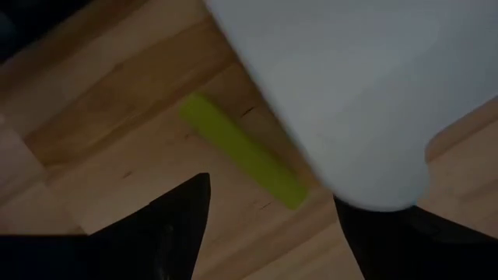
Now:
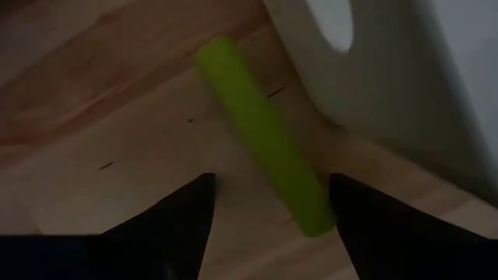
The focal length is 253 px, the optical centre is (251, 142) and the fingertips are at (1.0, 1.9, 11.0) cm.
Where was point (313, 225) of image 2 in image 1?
[293, 201]
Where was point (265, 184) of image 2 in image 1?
[247, 178]
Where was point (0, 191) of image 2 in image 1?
[50, 197]
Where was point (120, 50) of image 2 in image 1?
[129, 90]
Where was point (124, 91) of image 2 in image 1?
[135, 119]
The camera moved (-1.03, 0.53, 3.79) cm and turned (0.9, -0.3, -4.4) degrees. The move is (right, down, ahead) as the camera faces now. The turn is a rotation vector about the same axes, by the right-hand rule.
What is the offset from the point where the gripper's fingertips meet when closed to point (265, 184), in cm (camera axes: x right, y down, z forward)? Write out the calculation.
In image 1: (247, 178)
Lens distortion: small
With the camera's turn undone = (247, 178) rotated by (-0.9, 0.3, 4.4) degrees = (245, 182)
Disparity in x = 245 - 265 = -20 px
Pixels from centre = 245 - 251 = -6 px
Depth = (focal length · move right - pixels from centre · move ahead) / disparity = (253 · (-1.03) - (-6) · 3.79) / (-20) = (-260.59 - (-22.74)) / (-20) = -237.85 / (-20) = 11.9 cm
Right of the camera = (x - centre x) · depth / focal length = (265 - 251) · 11.9 / 253 = 0.7 cm
Down from the camera = (y - centre y) · depth / focal length = (184 - 142) · 11.9 / 253 = 2.0 cm
Offset = (right, down, depth) - fingertips = (0.7, 2.0, 11.9) - (1.0, 1.9, 11.0) = (-0.3, 0.1, 0.9) cm
Between the fingers? maybe
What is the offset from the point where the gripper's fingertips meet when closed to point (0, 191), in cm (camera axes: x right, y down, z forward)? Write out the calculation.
In image 1: (50, 197)
Lens distortion: small
With the camera's turn undone = (50, 197) rotated by (-0.9, 0.3, 4.4) degrees = (48, 185)
Disparity in x = 48 - 0 = 48 px
Pixels from centre = 48 - 251 = -203 px
Depth = (focal length · move right - pixels from centre · move ahead) / disparity = (253 · (-1.03) - (-203) · 3.79) / 48 = (-260.59 - (-769.37)) / 48 = 508.78 / 48 = 10.6 cm
Right of the camera = (x - centre x) · depth / focal length = (0 - 251) · 10.6 / 253 = -10.5 cm
Down from the camera = (y - centre y) · depth / focal length = (191 - 142) · 10.6 / 253 = 2.1 cm
Offset = (right, down, depth) - fingertips = (-10.5, 2.1, 10.6) - (1.0, 1.9, 11.0) = (-11.5, 0.2, -0.4) cm
Between the fingers? no
